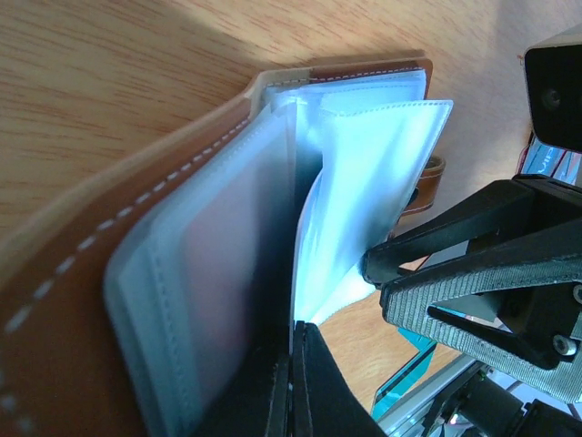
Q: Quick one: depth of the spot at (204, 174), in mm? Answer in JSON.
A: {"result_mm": 79}
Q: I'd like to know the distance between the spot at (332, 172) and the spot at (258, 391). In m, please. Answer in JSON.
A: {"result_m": 0.067}
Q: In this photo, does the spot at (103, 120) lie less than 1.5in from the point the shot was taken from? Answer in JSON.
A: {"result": false}
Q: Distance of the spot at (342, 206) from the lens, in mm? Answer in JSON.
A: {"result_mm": 121}
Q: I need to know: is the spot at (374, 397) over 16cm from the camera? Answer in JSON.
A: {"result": true}
